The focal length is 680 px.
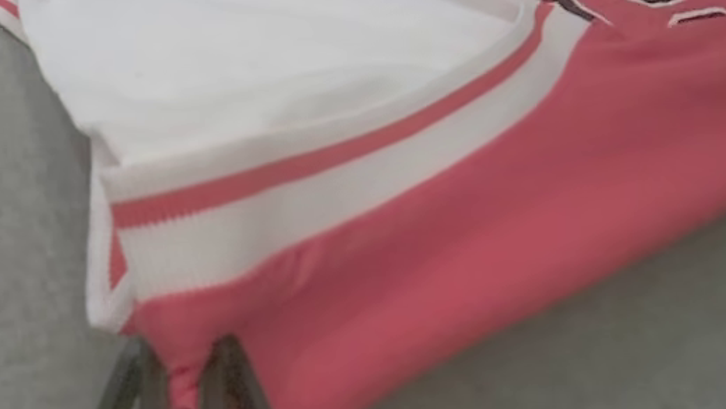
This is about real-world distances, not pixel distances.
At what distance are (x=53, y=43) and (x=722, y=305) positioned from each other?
178 mm

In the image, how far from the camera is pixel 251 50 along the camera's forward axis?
175 millimetres

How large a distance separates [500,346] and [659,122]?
0.278ft

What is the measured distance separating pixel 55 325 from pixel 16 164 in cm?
4.3

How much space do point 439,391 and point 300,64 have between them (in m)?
0.084

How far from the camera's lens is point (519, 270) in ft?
0.498

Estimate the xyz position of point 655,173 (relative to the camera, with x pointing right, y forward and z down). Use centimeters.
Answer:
(7.0, 19.2, -0.7)

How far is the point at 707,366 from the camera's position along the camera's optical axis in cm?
17.8

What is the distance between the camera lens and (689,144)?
207 mm

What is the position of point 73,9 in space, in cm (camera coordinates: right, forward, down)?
(-7.5, 17.3, -5.2)

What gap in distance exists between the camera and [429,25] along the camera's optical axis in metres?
0.200

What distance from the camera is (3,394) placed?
0.109 metres

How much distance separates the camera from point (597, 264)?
0.166 metres

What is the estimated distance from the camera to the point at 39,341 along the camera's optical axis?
0.118 meters

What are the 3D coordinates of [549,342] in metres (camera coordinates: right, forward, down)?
(0.040, 0.163, 0.031)

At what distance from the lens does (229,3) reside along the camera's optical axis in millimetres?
189
